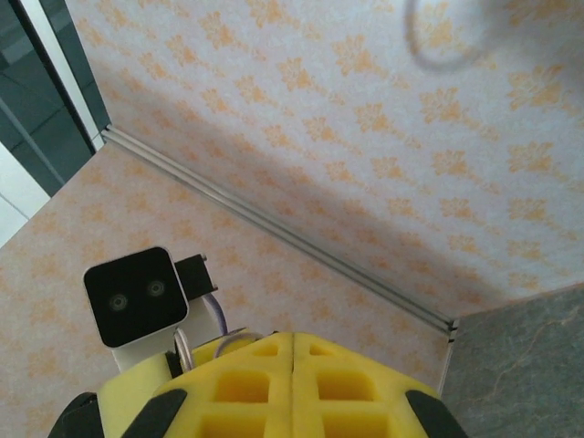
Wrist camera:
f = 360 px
Prompt: Which lies at the greater depth: pixel <113, 37> or pixel <295, 316>?
[a] pixel <113, 37>
[b] pixel <295, 316>
Response: [b] pixel <295, 316>

Prompt: Pixel <187, 26> and pixel <9, 243>: how much farther off is the second one?
[a] 46.5 centimetres
[b] 22.8 centimetres
Response: [b] 22.8 centimetres

Prompt: Is pixel <26, 391> at a shallower depth than pixel <78, 227>?
[a] No
[b] Yes
Response: [b] Yes

Prompt: what is distance of pixel <88, 355> to the camera
[a] 141.5 centimetres
[b] 68.5 centimetres
Response: [b] 68.5 centimetres

